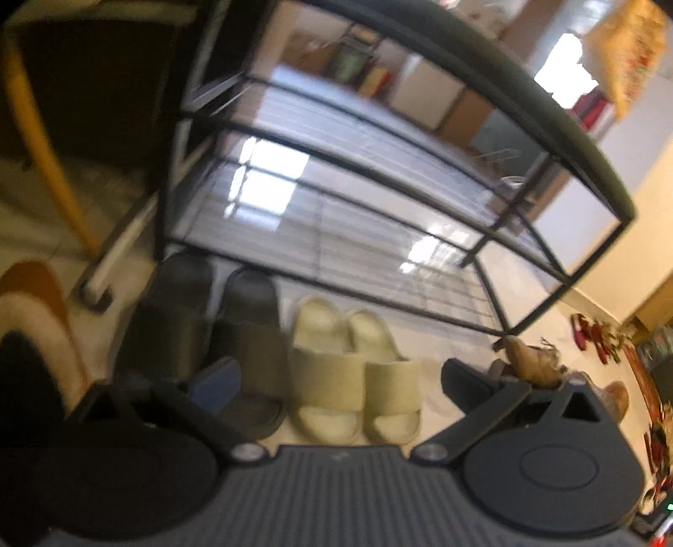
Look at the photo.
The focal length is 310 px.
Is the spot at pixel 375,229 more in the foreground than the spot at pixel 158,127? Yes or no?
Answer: no
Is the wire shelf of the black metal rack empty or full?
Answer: It is empty
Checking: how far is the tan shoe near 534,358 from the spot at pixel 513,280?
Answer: 25.2 inches
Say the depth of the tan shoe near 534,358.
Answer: 20.7 inches
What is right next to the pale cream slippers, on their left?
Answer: A pair of black slippers is right next to them on the left.
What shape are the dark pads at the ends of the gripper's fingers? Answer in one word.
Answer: Round
